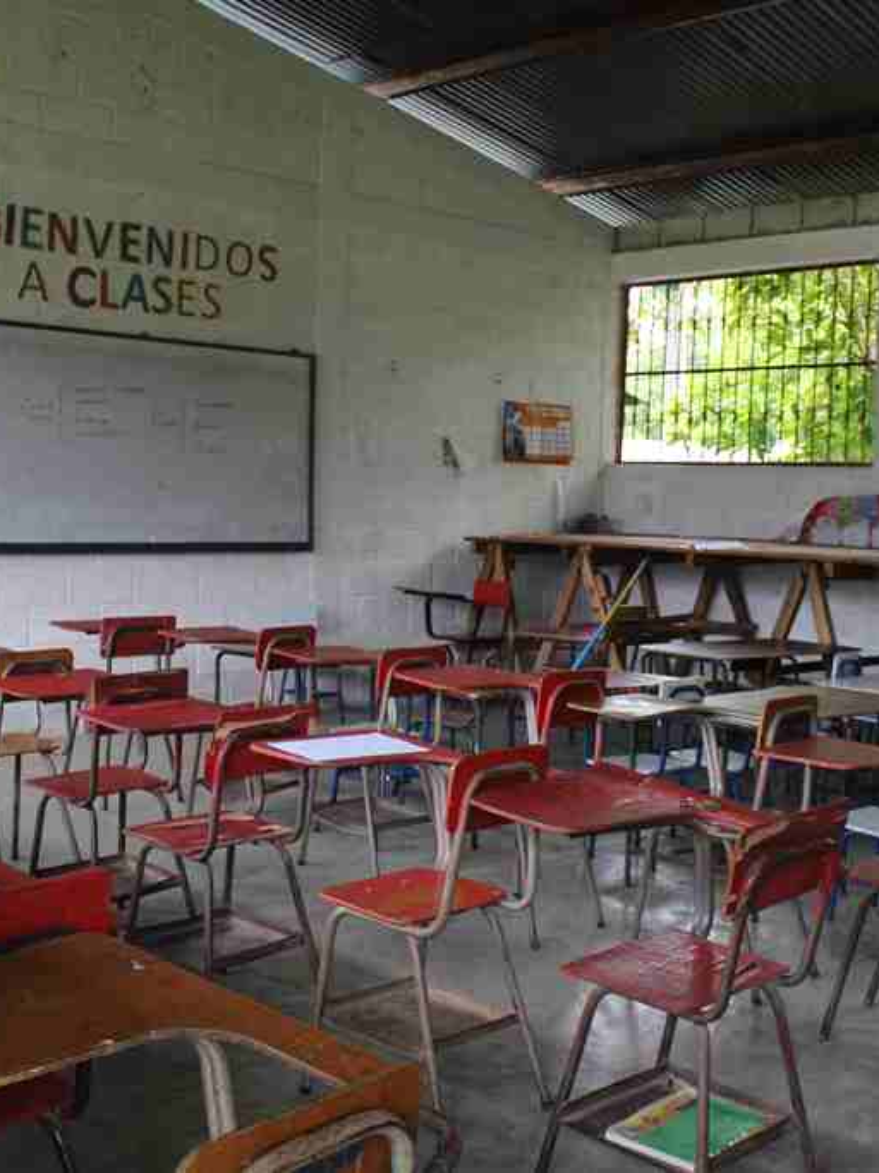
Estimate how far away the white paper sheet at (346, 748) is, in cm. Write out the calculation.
Endpoints: (270, 754), (412, 741)
Physical span ≈ 35.7 cm
Apparent span = √((412 - 270)² + (754 - 741)²) = 143 px
Focal length ≈ 1420 px
Distance from the camera = focal length · physical span / apparent span = 1420 · 35.7 / 143 = 354.5 cm
